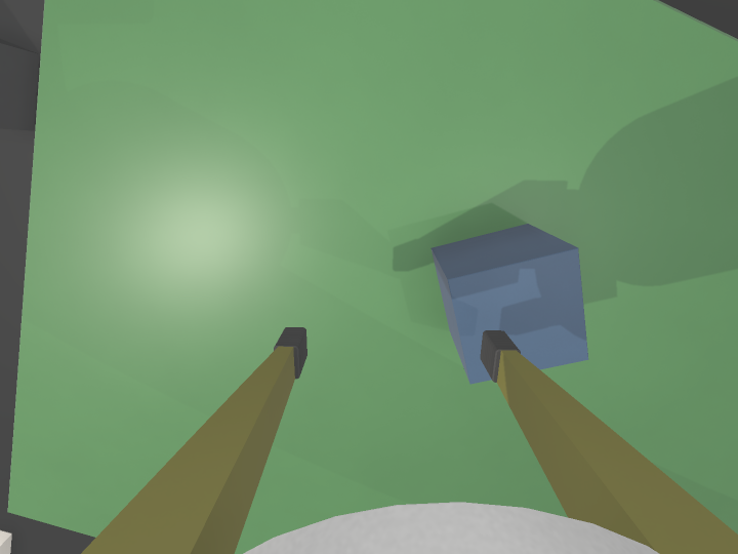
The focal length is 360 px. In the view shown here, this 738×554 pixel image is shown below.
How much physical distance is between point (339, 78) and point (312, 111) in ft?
0.075

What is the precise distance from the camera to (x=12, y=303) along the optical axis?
101.9 centimetres

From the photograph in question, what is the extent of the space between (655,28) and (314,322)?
0.252 m

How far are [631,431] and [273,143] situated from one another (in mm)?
321

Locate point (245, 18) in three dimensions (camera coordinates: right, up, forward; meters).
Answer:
(-0.065, 0.136, 0.191)

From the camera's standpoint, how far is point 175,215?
22.6 centimetres

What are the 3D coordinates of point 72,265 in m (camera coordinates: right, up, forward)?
(-0.196, 0.008, 0.239)

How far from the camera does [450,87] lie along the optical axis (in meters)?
0.198

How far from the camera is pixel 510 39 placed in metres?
0.190

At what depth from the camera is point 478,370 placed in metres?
0.187

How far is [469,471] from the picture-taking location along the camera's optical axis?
0.286 m

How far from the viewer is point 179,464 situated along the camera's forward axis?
8.3 centimetres

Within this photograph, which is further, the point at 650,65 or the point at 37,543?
the point at 37,543

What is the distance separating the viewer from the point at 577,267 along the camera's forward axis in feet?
0.549

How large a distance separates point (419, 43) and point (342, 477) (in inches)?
12.04

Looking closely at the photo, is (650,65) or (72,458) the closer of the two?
(650,65)

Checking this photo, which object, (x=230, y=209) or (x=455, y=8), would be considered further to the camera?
(x=230, y=209)
